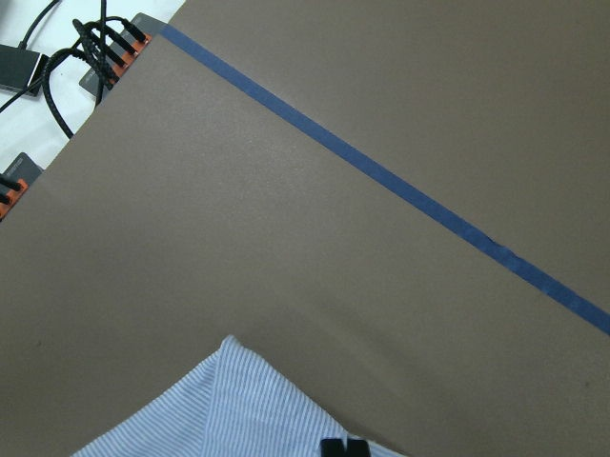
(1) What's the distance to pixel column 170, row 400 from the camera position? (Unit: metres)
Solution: 0.260 metres
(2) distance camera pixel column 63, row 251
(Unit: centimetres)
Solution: 29.4 centimetres
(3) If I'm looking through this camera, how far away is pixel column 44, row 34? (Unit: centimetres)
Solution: 46.1 centimetres
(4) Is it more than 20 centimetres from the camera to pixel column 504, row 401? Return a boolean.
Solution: true
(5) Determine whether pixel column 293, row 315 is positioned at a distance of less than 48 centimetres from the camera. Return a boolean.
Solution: true
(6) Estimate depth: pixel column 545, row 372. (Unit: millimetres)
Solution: 239 millimetres
